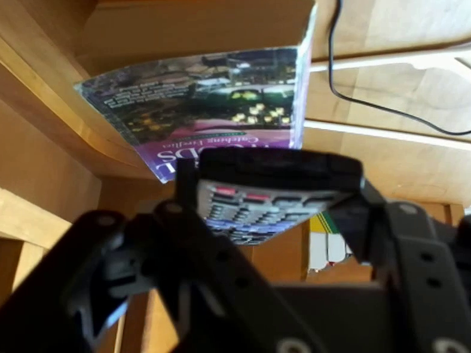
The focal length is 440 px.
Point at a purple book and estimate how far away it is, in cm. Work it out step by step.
Pixel: (186, 104)
Opposite edges: (116, 129), (305, 97)
Apparent size = √((305 − 116)² + (129 − 97)²) = 192 px
True size ≈ 10.7 cm
Distance from the camera = focal length × true size ÷ apparent size = 440 × 10.7 ÷ 192 = 24.5 cm
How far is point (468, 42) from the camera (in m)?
0.290
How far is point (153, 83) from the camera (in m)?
0.215
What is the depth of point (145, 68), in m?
0.202
